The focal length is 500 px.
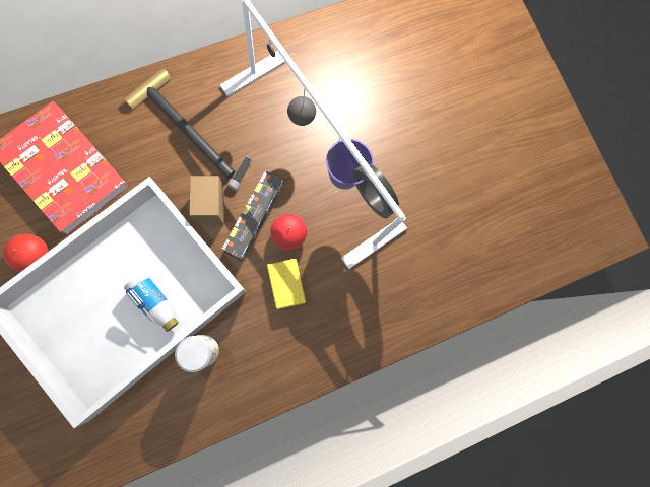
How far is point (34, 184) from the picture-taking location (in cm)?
102.6

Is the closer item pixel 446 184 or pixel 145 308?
pixel 145 308

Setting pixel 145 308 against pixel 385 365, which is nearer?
pixel 145 308

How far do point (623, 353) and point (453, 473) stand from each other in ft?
3.904

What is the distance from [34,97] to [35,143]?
0.257m

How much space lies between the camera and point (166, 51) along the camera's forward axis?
49.42 inches

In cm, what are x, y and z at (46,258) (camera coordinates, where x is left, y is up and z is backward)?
(54.3, -2.9, -96.4)

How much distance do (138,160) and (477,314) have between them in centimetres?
81.9

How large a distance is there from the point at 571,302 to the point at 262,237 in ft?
3.166

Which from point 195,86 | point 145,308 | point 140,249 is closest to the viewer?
point 145,308

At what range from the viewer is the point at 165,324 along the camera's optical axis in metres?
0.993

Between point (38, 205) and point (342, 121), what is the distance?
67.5 cm

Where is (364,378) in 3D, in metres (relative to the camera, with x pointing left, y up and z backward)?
(-0.131, -0.456, -1.665)

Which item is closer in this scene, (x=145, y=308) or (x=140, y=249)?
(x=145, y=308)

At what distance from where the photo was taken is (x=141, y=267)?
1046 millimetres

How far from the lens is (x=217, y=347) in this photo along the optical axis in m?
1.018

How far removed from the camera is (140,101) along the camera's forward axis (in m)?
1.096

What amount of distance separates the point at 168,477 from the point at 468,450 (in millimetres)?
1081

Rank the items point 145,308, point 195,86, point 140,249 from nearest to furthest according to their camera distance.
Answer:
1. point 145,308
2. point 140,249
3. point 195,86

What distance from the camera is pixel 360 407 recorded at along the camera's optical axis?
1272 mm

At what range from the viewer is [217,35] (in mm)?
1278

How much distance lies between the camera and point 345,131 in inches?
44.83

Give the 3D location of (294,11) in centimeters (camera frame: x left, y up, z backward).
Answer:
(8.2, 61.6, -131.5)
